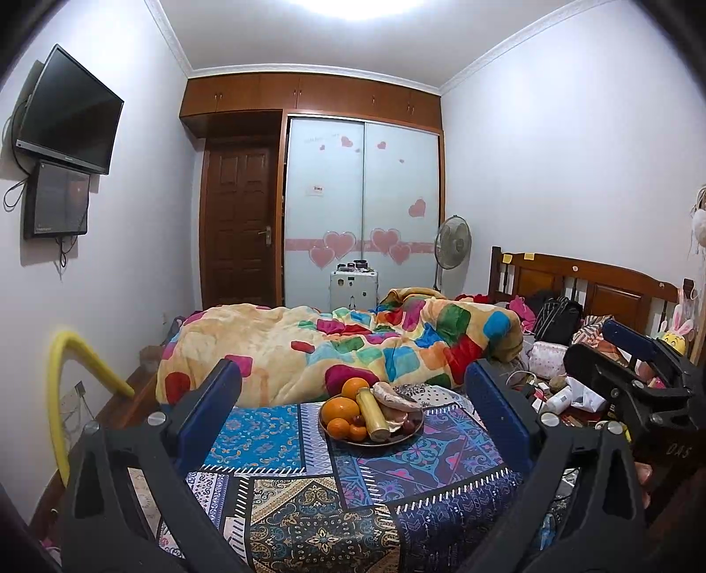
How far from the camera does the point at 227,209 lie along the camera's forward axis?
259.5 centimetres

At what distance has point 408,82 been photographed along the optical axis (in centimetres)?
213.5

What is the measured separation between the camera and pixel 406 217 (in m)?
2.418

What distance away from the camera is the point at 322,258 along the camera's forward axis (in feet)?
7.650

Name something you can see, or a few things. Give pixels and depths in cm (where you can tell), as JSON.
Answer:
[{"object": "plate", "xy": [399, 436], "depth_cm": 40.8}, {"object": "yellow tube", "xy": [55, 382]}, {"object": "patterned cloth", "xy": [282, 440], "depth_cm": 40.4}, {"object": "rumpled blanket", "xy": [308, 344]}]

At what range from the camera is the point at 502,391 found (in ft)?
0.288

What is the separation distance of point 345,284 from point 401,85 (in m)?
2.054

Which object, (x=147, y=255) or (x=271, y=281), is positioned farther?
(x=271, y=281)

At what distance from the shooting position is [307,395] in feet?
2.201

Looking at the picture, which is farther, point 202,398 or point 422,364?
point 422,364

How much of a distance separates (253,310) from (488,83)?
7.792 feet

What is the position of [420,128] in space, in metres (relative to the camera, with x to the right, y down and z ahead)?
(0.648, -1.518, 2.285)

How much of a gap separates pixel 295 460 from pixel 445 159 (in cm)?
271.0

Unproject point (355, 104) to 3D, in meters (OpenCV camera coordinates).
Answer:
(0.019, -1.661, 2.114)

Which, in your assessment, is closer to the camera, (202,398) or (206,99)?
(202,398)

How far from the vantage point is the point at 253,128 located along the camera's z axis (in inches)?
90.96

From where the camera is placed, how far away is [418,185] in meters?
2.397

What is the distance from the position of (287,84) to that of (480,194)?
6.449ft
